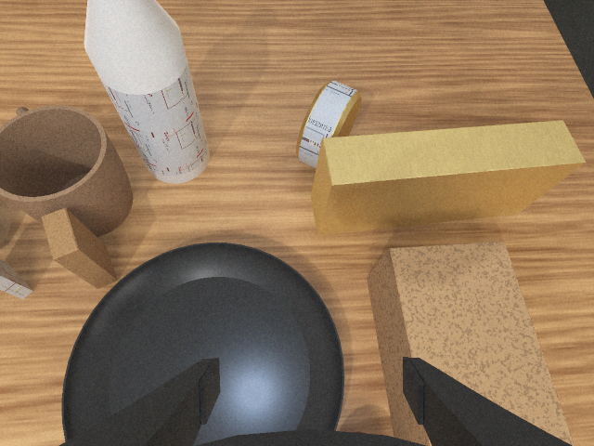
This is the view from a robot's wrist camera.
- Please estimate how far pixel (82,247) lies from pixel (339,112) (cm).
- 23.7 centimetres.
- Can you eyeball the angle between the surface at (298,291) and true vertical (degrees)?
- 47°.
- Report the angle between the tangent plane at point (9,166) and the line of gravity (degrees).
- 1°.
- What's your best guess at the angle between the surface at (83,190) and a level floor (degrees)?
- 89°.
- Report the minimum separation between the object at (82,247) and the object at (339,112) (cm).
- 19.8 centimetres.
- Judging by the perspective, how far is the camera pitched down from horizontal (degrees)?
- 65°.
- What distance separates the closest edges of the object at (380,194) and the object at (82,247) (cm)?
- 19.0 centimetres.
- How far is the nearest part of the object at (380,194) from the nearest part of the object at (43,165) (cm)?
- 17.2 centimetres.
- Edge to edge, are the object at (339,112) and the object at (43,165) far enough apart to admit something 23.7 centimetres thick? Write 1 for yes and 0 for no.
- 0
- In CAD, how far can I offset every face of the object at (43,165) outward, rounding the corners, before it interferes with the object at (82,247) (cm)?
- 0.5 centimetres.
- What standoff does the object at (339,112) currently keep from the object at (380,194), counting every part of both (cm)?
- 1.2 centimetres.
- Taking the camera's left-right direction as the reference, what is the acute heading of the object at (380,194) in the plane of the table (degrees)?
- 8°.
